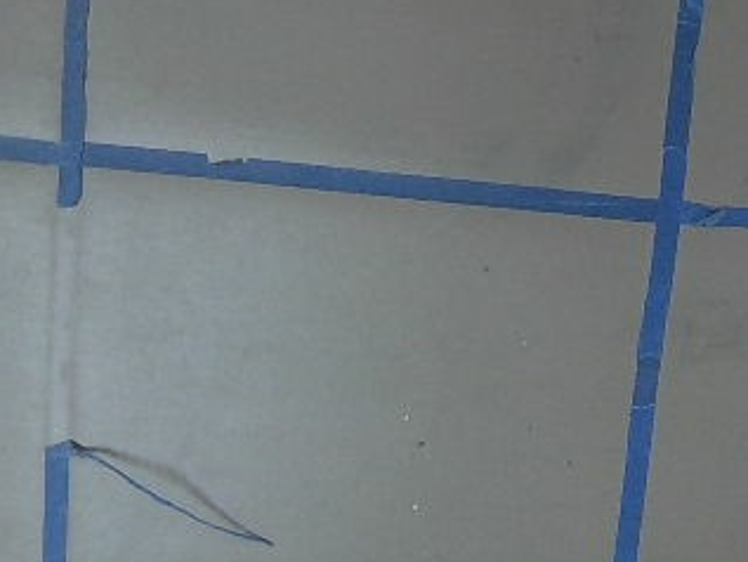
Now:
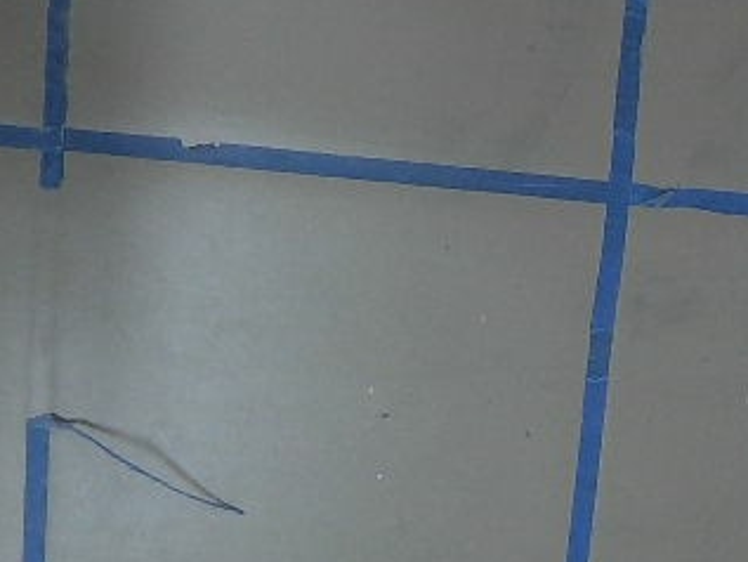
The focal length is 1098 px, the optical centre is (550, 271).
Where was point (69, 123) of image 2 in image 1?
[88, 138]
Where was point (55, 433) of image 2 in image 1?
[75, 462]
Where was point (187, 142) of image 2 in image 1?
[213, 158]
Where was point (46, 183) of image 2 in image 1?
[64, 200]
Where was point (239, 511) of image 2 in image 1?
[268, 542]
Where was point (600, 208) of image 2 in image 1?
[648, 228]
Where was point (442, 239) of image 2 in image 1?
[482, 260]
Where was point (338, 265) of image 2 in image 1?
[372, 287]
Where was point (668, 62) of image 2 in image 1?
[723, 74]
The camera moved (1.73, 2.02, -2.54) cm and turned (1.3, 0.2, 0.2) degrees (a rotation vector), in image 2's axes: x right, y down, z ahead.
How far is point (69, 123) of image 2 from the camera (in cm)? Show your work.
Match in image 1: (88, 138)
Lens distortion: small
With the camera's turn undone = (88, 138) rotated by (-1.3, -0.2, -0.2) degrees = (84, 165)
Parallax in y = 165 − 123 = 42 px
Pixels from centre = 165 − 271 = -106 px
Depth = (focal length × move down − pixels from centre × move ahead) ÷ parallax = (1098 × 2.02 − (-106) × (-2.54)) ÷ 42 = (2217.96 − 269.24) ÷ 42 = 1948.72 ÷ 42 = 46.4 cm
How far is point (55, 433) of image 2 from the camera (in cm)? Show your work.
Match in image 1: (75, 462)
Lens distortion: small
With the camera's turn undone = (75, 462) rotated by (-1.3, -0.2, -0.2) degrees = (69, 490)
Parallax in y = 490 − 433 = 57 px
Pixels from centre = 490 − 271 = 219 px
Depth = (focal length × move down − pixels from centre × move ahead) ÷ parallax = (1098 × 2.02 − 219 × (-2.54)) ÷ 57 = (2217.96 − (-556.26)) ÷ 57 = 2774.22 ÷ 57 = 48.7 cm
